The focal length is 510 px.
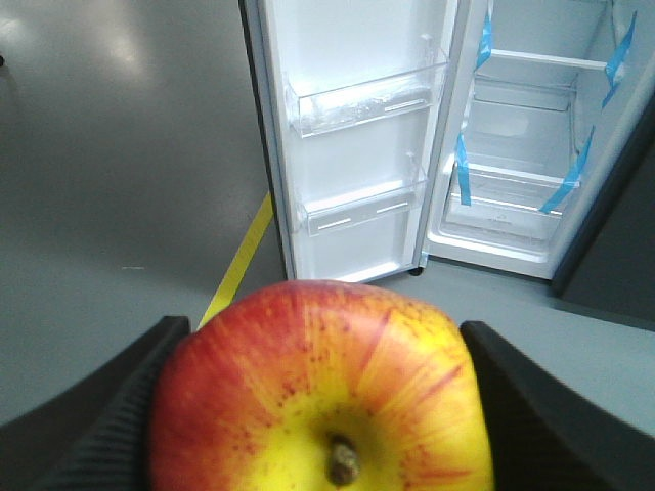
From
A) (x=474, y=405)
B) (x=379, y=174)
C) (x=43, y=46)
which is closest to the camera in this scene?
(x=474, y=405)

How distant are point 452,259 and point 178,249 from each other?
843 millimetres

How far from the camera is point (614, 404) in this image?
4.006 feet

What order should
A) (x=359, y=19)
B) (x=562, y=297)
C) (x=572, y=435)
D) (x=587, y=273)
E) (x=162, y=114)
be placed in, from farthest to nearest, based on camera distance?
(x=162, y=114) → (x=562, y=297) → (x=587, y=273) → (x=359, y=19) → (x=572, y=435)

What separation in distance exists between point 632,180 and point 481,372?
1.108 m

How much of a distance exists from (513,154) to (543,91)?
20.4cm

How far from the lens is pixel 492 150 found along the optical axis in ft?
5.245

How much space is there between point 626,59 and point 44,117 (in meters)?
2.034

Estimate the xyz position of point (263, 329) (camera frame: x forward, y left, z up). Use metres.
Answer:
(0.094, 0.012, -0.019)

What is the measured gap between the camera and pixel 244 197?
171.9cm

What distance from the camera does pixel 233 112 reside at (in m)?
2.032

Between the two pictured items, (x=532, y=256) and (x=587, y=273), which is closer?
(x=587, y=273)

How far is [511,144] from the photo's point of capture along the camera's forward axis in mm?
1562

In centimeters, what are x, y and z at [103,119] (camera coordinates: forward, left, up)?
(204.0, 89.3, 44.0)

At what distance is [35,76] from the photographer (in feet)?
7.416

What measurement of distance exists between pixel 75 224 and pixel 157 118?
0.577 metres

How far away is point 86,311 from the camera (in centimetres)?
145.4

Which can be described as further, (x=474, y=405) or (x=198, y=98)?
(x=198, y=98)

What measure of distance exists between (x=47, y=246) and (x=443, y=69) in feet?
4.445

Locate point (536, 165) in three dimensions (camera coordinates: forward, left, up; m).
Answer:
(1.557, -0.645, 0.195)

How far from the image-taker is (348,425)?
0.092m

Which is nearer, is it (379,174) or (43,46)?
(379,174)

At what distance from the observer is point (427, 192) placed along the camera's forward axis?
3.904 feet
